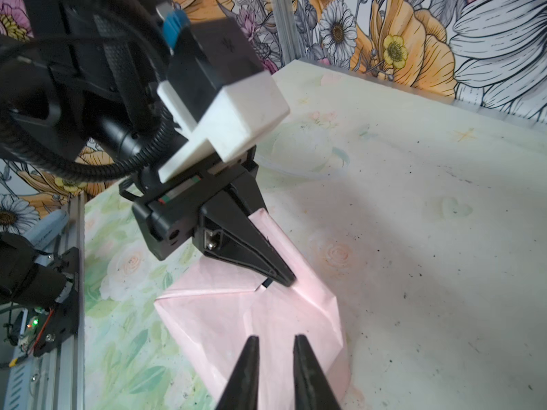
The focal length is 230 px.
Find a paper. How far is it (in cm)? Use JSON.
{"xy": [217, 306], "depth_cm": 17.0}
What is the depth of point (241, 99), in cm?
9.1
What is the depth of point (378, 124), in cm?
42.6
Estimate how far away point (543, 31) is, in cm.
29.5
